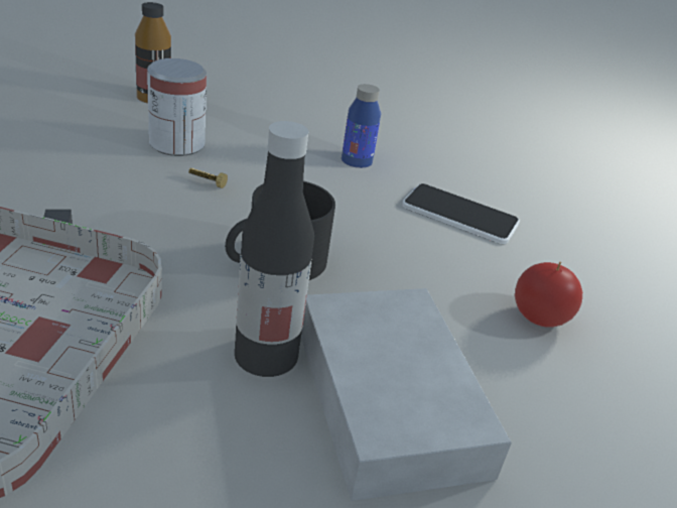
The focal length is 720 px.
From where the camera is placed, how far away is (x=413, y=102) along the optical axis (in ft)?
4.046

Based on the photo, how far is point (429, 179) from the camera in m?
1.007

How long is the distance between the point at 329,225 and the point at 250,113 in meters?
0.414

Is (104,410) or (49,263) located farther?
(49,263)

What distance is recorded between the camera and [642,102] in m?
1.392

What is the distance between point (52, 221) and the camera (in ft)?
2.450

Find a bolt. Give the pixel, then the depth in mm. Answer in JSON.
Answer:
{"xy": [218, 179], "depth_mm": 902}

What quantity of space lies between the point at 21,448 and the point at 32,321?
18.0 centimetres

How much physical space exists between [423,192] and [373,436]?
0.474 m

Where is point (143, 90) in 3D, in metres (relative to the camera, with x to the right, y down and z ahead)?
(-0.290, -0.244, 1.078)

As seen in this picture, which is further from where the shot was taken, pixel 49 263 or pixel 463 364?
pixel 49 263

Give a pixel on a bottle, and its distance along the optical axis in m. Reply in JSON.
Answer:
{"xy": [150, 44], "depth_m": 1.037}

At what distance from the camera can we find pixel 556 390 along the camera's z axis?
687 millimetres

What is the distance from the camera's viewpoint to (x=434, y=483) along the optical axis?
56.9 centimetres

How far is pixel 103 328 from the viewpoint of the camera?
2.209 ft

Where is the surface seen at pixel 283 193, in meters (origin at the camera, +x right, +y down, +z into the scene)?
(-0.042, -0.047, 0.560)

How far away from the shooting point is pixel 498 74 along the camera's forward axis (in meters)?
1.412

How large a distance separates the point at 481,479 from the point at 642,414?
0.648ft
